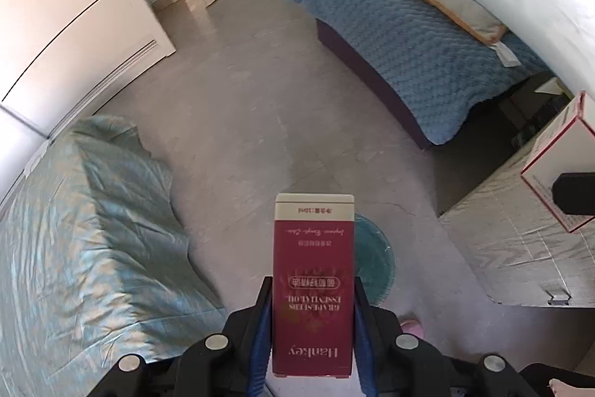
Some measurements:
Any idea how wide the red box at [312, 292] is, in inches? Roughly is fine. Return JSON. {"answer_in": 1}
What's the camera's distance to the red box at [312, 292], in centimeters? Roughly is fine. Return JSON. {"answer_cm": 10}
